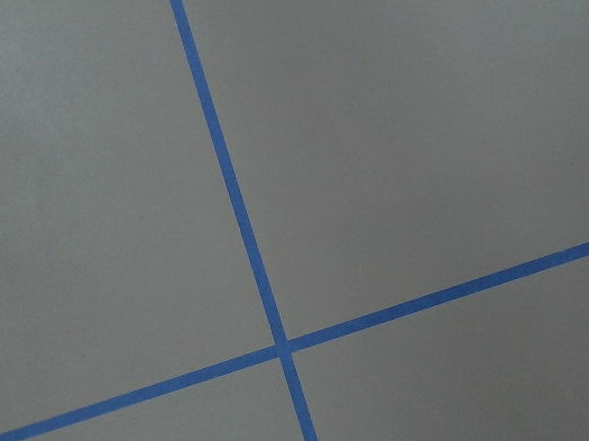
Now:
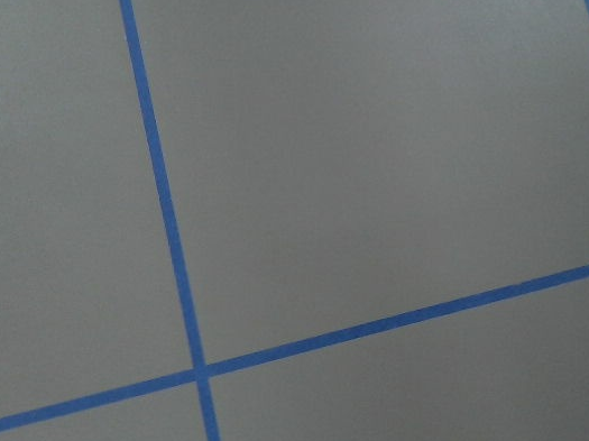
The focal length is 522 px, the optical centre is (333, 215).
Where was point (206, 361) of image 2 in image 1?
[288, 337]
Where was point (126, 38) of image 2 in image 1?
[178, 23]
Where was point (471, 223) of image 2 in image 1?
[547, 178]
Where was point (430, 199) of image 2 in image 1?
[501, 156]
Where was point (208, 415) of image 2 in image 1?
[293, 391]
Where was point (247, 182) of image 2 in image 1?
[310, 156]
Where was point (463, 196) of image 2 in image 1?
[536, 150]
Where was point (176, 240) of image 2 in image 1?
[246, 220]
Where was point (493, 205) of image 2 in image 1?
[569, 157]
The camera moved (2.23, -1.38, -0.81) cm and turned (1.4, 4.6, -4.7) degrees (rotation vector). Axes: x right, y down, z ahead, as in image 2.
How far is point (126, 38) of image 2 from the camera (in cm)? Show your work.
In image 1: (178, 23)
Lens distortion: small
Without the rotation = (178, 23) rotated by (-1.4, -4.6, 4.7) degrees = (149, 19)
Disparity in x = 149 - 126 = 23 px
Pixels from centre = 149 - 333 = -184 px
Depth = (focal length * move right - pixels from centre * move ahead) / disparity = (522 * 2.23 - (-184) * (-0.81)) / 23 = (1164.06 - 149.04) / 23 = 1015.02 / 23 = 44.1 cm
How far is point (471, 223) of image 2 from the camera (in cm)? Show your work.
In image 1: (547, 178)
Lens distortion: small
Without the rotation = (547, 178) rotated by (-1.4, -4.6, 4.7) degrees = (501, 207)
Disparity in x = 501 - 471 = 30 px
Pixels from centre = 501 - 333 = 168 px
Depth = (focal length * move right - pixels from centre * move ahead) / disparity = (522 * 2.23 - 168 * (-0.81)) / 30 = (1164.06 - (-136.08)) / 30 = 1300.14 / 30 = 43.3 cm
